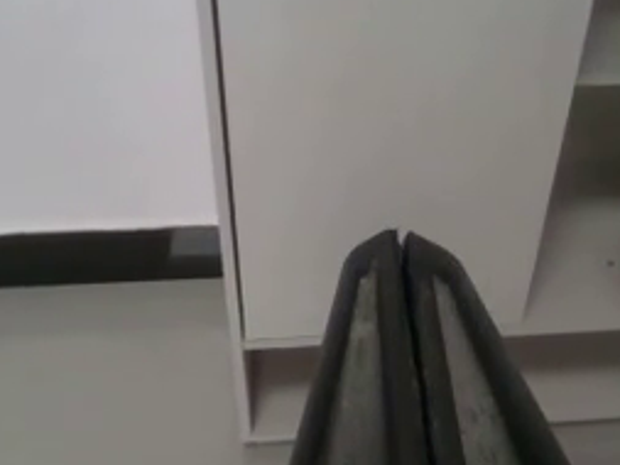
1. Could you estimate how far the spot at (202, 138) is from the camera? Report lengths in meters. Return JSON.
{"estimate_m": 0.727}
2. Please identify which of the spot at (231, 451) and the spot at (109, 329) is nearest the camera. Return JSON.
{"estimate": "spot at (231, 451)"}
3. I want to know how far the spot at (140, 231) is from the camera. Report lengths in meters. Return JSON.
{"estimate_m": 0.772}
4. Check whether the distance from the camera to the spot at (172, 211) exceeds 2 m. Return JSON.
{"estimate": false}
5. Where along the depth axis is the spot at (111, 356), counting from the camera? Report lengths in meters. Return JSON.
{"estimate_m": 0.727}
6. what depth is the spot at (258, 11) at
Report lengths in meters. Return JSON.
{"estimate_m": 0.438}
7. How far are the spot at (202, 138) and the spot at (111, 356) from each other? Report lengths in meters. Return JSON.
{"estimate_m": 0.214}
8. Next, the distance between the spot at (109, 329) and the spot at (231, 451). Report lengths in meters. Return JSON.
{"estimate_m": 0.183}
